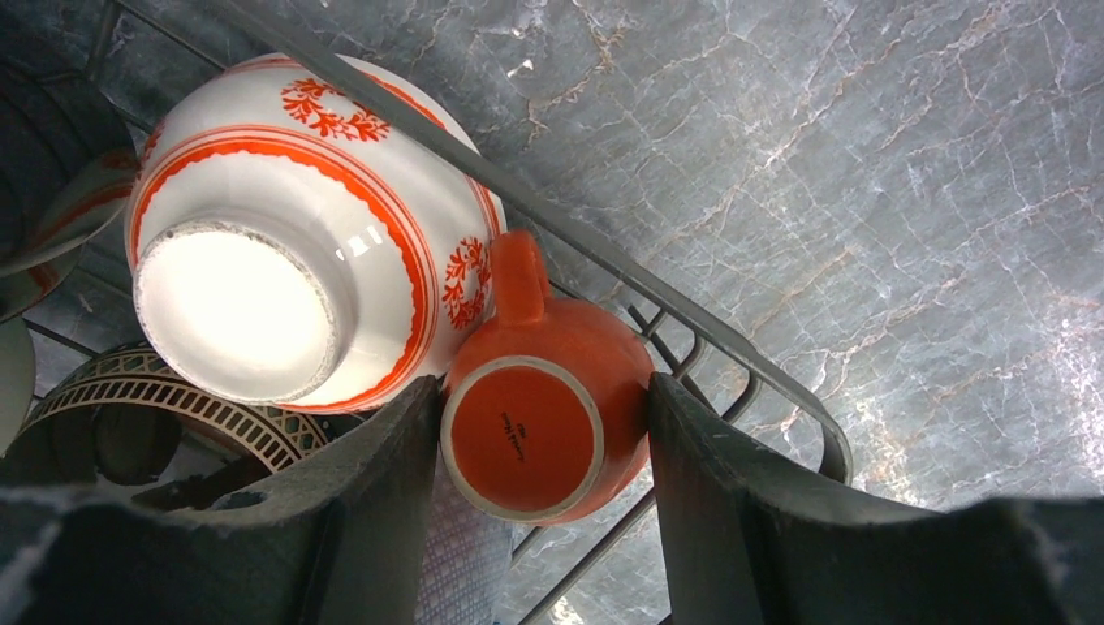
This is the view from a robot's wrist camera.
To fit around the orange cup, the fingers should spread 47 millimetres.
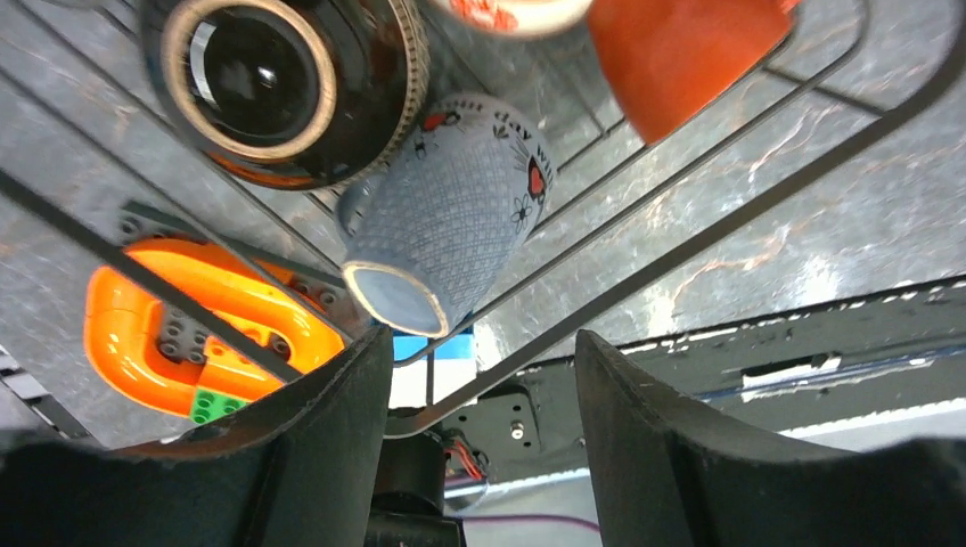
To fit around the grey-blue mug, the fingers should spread 60 millimetres.
